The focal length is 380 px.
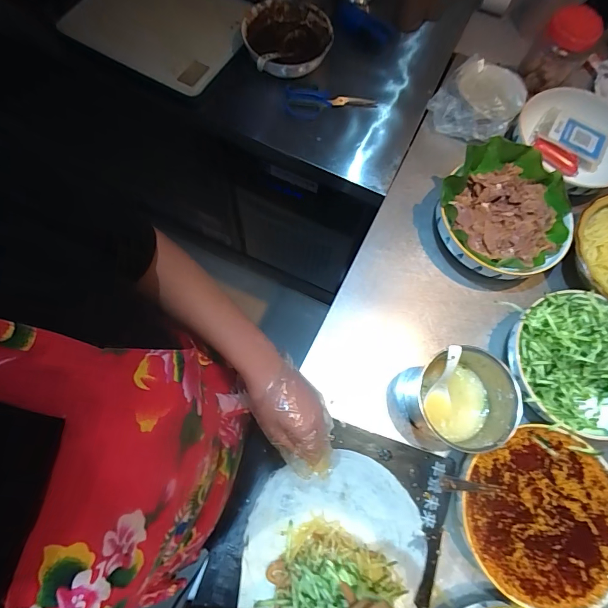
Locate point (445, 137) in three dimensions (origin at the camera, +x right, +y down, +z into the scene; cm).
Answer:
(28.6, -33.8, 77.0)

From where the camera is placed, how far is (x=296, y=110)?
29.08 inches

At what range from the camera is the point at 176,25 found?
0.86m

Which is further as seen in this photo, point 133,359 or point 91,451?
point 133,359

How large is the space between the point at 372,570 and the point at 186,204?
1006 mm

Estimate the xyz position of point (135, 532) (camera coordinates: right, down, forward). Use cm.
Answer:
(-11.0, 14.8, 24.8)

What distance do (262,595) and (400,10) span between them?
1129 millimetres

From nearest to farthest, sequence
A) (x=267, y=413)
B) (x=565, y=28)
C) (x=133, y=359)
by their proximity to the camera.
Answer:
1. (x=133, y=359)
2. (x=267, y=413)
3. (x=565, y=28)

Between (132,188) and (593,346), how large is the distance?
46.15 inches

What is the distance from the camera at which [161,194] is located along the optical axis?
1124mm

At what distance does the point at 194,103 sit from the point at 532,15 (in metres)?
0.77

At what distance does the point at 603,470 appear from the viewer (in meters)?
0.54

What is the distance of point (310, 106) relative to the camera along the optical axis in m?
0.74

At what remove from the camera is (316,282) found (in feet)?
4.32

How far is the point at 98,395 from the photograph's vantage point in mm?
225

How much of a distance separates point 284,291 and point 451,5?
3.101 ft

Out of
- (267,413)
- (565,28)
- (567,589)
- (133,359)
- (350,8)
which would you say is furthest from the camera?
(350,8)

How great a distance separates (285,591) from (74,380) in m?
0.43

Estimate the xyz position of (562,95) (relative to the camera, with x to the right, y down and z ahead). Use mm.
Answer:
(517, -418, 762)

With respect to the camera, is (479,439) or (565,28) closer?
(479,439)

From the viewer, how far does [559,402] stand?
577 mm

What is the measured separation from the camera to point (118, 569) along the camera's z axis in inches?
9.05

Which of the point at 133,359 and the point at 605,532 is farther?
the point at 605,532
